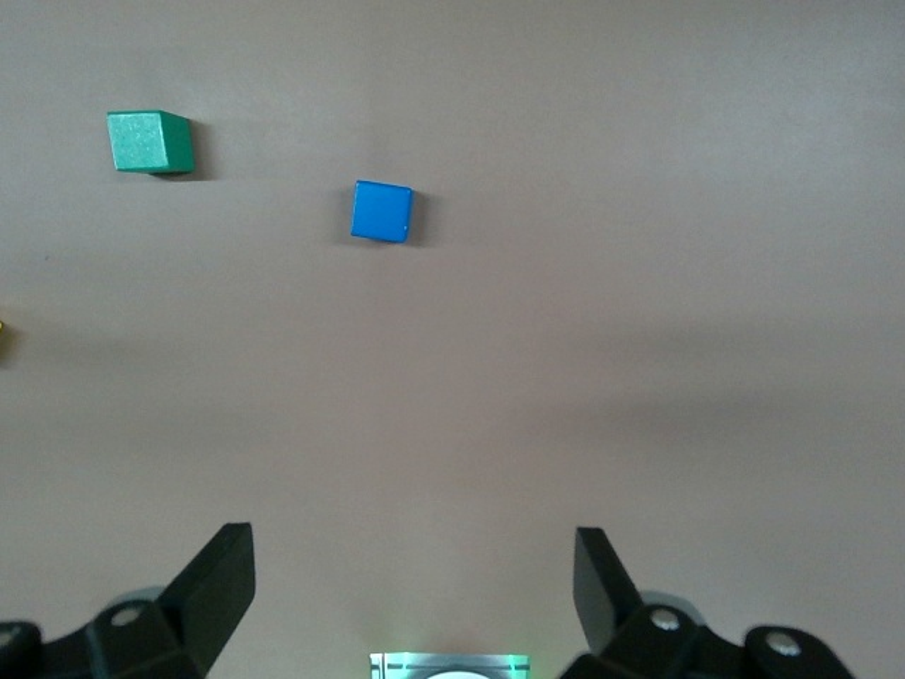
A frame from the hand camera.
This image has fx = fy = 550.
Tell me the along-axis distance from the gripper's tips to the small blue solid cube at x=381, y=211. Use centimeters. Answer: 35.1 centimeters
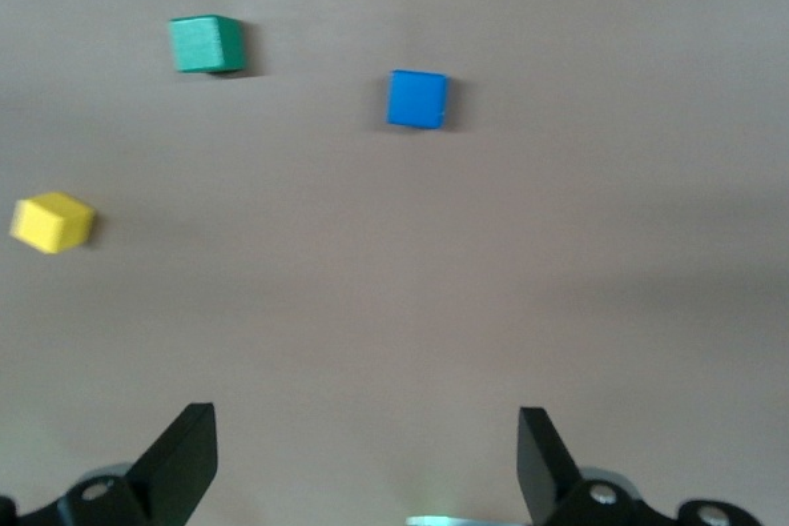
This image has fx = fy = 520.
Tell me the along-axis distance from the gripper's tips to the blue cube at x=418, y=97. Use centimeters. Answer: 33.6 centimeters
